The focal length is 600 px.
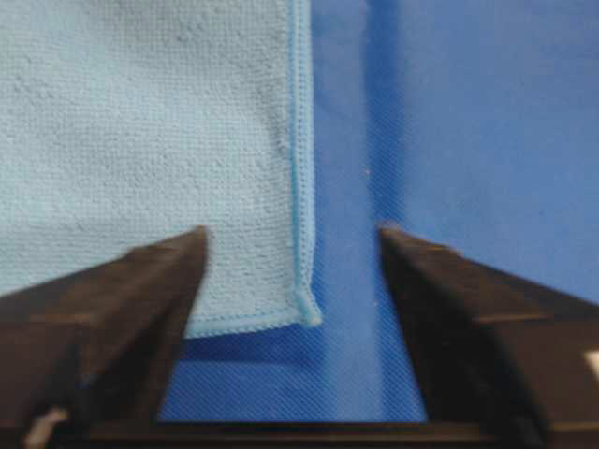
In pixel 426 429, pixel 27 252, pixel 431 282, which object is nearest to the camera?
pixel 426 429

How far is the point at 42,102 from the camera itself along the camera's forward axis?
199 millimetres

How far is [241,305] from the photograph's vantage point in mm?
195

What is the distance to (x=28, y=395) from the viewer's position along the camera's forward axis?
9.0 centimetres

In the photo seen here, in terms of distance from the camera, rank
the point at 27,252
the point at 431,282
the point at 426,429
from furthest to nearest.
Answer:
the point at 27,252
the point at 431,282
the point at 426,429

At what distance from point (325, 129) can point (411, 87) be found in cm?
3.7

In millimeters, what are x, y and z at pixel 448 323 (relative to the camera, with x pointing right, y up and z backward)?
(29, -19, -109)

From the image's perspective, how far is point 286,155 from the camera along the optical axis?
0.206 m

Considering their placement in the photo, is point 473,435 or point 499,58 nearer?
point 473,435

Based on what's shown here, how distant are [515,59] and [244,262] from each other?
13.0cm

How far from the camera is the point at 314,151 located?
0.692 feet

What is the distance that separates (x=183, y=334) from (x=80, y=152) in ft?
0.282

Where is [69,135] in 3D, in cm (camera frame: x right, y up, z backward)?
(-7.3, 2.8, -19.8)

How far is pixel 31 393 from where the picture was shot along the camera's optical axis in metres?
0.090

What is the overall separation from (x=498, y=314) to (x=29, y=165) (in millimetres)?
158

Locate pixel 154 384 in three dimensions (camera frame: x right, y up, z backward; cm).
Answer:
(-2.9, -3.5, -12.8)

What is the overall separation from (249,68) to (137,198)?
0.195ft

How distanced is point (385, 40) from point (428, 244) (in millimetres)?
106

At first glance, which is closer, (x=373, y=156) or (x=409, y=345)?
(x=409, y=345)

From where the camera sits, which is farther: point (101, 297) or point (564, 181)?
point (564, 181)

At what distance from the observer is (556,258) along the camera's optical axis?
0.215 metres

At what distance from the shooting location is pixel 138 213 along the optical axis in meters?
0.196

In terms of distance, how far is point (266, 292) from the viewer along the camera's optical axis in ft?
0.647
